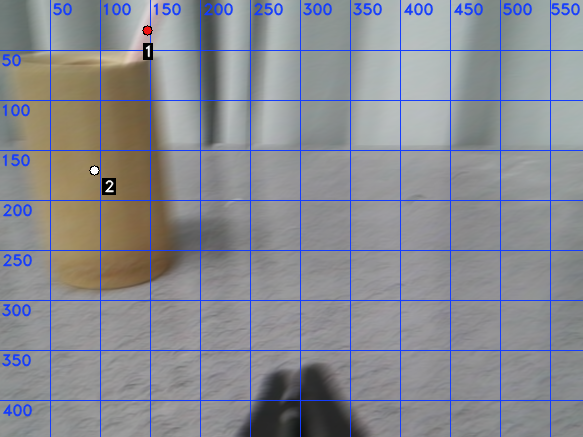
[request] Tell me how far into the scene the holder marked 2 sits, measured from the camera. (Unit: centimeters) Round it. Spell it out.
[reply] thirty centimetres
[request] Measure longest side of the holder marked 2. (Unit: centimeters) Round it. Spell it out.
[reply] fourteen centimetres
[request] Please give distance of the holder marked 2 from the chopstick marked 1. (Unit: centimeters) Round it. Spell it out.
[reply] ten centimetres
